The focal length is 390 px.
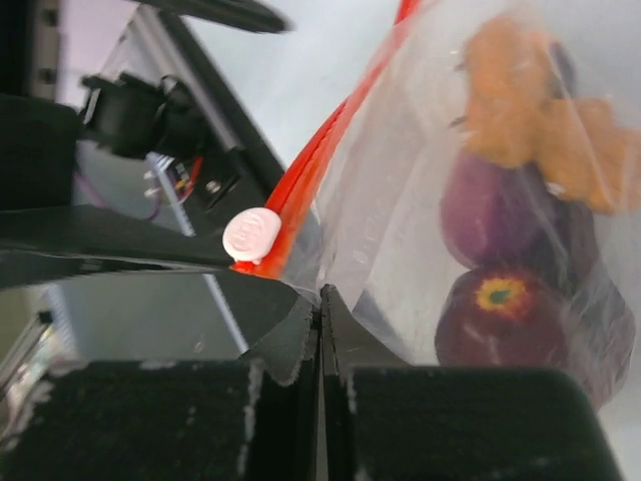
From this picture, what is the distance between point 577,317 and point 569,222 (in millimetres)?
75

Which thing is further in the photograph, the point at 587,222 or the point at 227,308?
the point at 227,308

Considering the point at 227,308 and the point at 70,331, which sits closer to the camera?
the point at 227,308

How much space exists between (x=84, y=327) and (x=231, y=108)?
488 mm

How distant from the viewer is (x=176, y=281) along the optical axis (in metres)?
0.56

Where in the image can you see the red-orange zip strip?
(311,165)

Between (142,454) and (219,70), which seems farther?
(219,70)

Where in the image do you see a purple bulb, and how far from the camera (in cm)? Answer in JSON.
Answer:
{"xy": [486, 214], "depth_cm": 32.9}

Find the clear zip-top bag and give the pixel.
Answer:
(401,200)

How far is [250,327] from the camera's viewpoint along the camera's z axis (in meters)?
0.46

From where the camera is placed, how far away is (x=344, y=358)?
7.8 cm

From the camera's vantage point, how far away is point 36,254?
4.93 inches

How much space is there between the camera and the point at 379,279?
1.253ft

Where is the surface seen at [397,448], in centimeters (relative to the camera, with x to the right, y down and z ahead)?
(0.6, 1.6, 2.9)

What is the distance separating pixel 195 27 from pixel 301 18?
214 mm

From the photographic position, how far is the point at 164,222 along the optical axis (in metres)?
0.58

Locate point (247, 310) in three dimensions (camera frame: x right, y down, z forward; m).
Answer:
(-0.086, 0.083, 0.470)

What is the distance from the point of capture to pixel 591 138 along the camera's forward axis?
0.30 m

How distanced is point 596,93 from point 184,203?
486 millimetres

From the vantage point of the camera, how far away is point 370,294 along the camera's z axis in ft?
1.26
